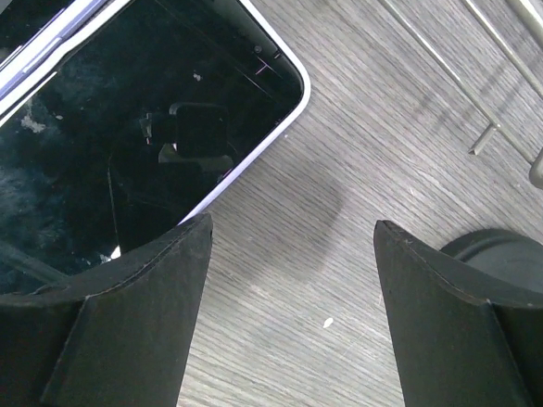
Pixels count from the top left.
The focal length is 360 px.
> If the camera were rotated 180 degrees about its viewing axis, would the phone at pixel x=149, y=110 appear to the left of the gripper?
no
> Would a gripper entering from the right border of the photo reach the phone sooner than one entering from the left border?
no
